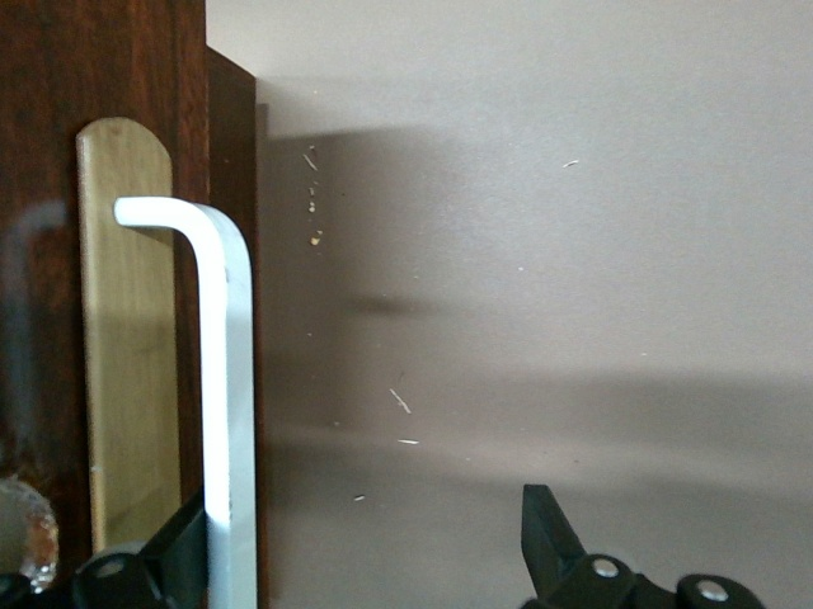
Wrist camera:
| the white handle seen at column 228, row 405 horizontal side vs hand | left |
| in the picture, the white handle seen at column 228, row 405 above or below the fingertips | above |
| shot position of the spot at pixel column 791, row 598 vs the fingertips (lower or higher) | lower |
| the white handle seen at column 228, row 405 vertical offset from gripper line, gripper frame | up by 4.2 centimeters |
